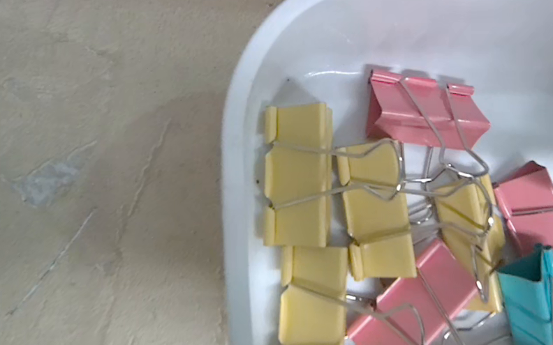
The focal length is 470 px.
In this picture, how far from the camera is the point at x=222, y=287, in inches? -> 7.4 in
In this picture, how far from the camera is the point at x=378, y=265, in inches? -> 7.3 in
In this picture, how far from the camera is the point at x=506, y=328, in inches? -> 8.1 in
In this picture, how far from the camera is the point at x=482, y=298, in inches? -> 7.4 in
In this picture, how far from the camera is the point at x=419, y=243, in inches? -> 7.9 in
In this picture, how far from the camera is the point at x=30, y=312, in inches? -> 7.1 in
